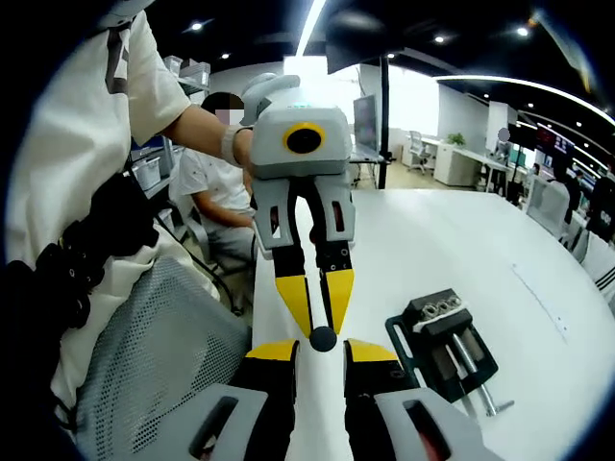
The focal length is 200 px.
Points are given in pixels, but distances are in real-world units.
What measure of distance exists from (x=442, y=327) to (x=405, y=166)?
15.747 ft

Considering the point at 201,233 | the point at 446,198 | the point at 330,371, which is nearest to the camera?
the point at 330,371

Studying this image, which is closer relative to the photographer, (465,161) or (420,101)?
(465,161)

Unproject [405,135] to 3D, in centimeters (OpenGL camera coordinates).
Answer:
(207.5, 257.0, -400.4)

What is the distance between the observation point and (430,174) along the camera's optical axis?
12.337 feet

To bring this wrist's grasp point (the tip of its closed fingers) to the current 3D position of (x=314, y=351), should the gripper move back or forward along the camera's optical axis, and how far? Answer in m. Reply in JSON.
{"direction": "forward", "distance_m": 0.108}

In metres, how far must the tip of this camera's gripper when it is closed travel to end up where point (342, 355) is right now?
0.132

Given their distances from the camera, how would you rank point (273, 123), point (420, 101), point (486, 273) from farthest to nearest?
1. point (420, 101)
2. point (486, 273)
3. point (273, 123)

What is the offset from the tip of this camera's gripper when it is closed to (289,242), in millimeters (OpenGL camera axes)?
(-24, 63, -16)

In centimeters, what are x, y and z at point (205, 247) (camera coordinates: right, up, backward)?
(-52.4, -1.3, -84.3)

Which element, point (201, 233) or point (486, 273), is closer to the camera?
point (486, 273)

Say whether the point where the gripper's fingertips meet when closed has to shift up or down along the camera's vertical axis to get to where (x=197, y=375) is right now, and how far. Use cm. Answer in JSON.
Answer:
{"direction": "down", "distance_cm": 8.0}

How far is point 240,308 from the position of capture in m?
1.092

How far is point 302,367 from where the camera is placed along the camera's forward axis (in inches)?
8.49

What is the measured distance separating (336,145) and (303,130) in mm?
22

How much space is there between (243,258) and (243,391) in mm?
959

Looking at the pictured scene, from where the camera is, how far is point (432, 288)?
12.27 inches

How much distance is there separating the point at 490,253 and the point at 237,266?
1043mm

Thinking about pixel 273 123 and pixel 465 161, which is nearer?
pixel 273 123

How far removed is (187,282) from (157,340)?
0.078 m

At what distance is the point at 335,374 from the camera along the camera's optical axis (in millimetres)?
207

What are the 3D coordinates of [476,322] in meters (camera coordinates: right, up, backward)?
(0.258, -0.127, -0.240)

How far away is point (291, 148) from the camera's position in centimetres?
10.5

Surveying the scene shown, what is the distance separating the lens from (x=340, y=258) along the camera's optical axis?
0.486ft

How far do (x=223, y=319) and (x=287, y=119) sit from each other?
23.8 cm

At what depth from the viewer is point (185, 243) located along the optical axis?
67.04 inches

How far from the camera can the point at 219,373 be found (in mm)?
188
